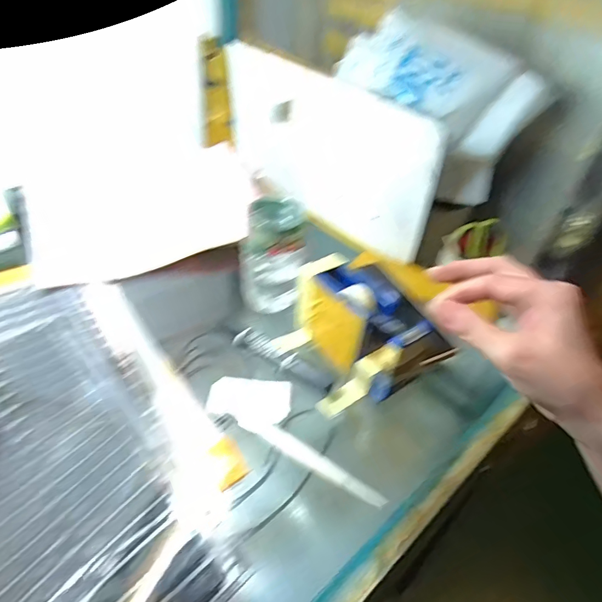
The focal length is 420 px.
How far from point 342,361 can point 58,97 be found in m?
0.897

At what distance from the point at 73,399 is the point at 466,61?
55.3 cm

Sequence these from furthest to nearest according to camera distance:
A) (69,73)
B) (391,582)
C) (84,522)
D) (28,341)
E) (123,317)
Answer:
(391,582) > (69,73) > (123,317) > (28,341) > (84,522)

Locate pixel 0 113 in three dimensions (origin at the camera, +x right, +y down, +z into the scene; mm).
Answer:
(-636, -396, 880)

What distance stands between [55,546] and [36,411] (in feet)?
0.424

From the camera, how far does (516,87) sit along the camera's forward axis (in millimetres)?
453

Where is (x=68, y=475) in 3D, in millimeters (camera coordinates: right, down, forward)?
(-168, 126, 300)

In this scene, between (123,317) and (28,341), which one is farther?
(123,317)

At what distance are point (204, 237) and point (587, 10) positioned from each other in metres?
0.497

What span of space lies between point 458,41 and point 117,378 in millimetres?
535

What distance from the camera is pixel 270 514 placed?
0.310 m

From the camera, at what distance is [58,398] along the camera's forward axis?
1.180 ft

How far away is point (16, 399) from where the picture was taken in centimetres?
35.9

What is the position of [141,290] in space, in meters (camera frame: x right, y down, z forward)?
(-0.189, -0.012, 0.493)

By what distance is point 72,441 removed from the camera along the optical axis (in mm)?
326

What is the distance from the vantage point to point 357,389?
0.396 meters

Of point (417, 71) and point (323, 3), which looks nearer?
point (417, 71)

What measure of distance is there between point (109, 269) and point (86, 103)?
628mm

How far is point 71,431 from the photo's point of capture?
1.092 feet

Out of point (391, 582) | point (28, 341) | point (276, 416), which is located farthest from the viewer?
point (391, 582)

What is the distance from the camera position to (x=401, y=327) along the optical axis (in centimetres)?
36.5

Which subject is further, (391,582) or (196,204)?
(391,582)

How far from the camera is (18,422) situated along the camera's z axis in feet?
1.115
